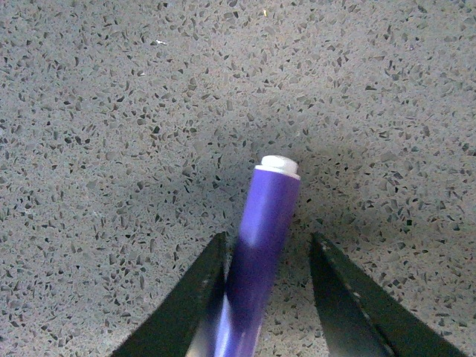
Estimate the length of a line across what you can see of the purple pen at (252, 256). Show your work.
True size ≈ 1.4 cm
Edges: (234, 252), (277, 263)
Size in pixels = √((277 - 234)² + (263 - 252)²) = 44 px
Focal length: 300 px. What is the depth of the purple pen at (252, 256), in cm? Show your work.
Distance = focal length · true size / size in pixels = 300 · 1.4 / 44 = 9.5 cm
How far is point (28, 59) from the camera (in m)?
0.113
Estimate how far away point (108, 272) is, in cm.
10.7
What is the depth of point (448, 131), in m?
0.103
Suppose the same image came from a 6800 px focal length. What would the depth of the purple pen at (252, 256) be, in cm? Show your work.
Distance = focal length · true size / size in pixels = 6800 · 1.4 / 44 = 216.4 cm
